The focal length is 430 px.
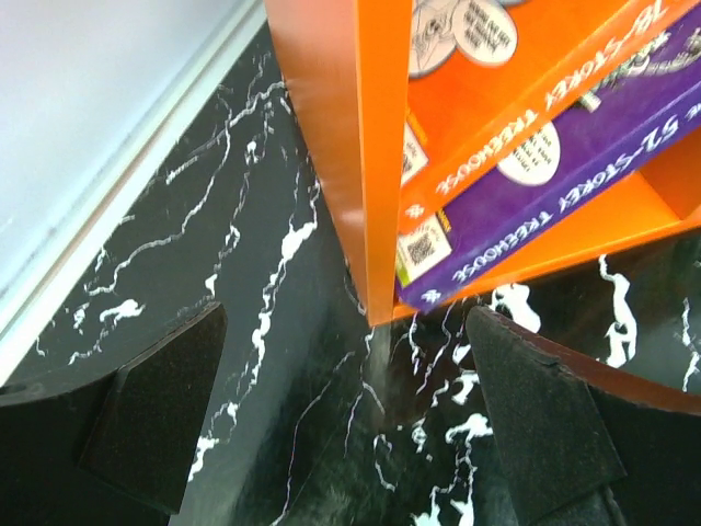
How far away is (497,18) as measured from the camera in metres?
0.16

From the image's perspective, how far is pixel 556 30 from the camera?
0.15 m

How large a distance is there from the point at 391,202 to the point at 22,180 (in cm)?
26.4

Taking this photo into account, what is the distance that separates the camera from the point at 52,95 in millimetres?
276

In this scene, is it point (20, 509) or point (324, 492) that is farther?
point (324, 492)

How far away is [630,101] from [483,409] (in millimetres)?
137

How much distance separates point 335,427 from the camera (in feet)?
0.64

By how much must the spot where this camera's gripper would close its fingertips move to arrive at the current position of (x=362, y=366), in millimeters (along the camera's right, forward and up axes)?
(7, 60, -29)

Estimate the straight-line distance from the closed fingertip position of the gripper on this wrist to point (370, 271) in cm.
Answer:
3.0

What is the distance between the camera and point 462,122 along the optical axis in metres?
0.17

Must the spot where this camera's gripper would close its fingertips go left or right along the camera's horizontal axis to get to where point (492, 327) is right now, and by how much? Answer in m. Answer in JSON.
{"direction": "right", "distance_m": 0.045}

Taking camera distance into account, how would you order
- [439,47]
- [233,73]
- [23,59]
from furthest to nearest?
[233,73]
[23,59]
[439,47]

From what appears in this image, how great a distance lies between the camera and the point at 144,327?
0.23 metres

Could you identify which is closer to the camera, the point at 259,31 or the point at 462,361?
the point at 462,361

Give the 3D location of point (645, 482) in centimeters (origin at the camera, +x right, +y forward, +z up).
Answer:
(4.4, 6.3, -3.2)

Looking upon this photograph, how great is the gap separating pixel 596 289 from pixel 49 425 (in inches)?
9.30

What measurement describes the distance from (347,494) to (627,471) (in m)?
0.14

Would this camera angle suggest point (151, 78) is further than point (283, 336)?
Yes

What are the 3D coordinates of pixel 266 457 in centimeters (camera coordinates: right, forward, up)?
(-3.8, 19.1, -8.6)

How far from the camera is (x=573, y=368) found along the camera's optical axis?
92 mm

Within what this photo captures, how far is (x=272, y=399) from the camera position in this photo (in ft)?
0.67

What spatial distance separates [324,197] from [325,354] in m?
0.10

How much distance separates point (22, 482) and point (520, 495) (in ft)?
0.34

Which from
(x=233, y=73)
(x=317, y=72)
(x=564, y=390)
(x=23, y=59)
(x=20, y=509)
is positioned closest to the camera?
(x=20, y=509)

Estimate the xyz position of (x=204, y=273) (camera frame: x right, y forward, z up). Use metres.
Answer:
(-0.084, 0.243, -0.004)

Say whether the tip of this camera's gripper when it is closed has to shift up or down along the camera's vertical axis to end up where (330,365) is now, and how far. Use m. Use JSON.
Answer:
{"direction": "down", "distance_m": 0.029}

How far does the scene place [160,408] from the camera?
10.1 centimetres
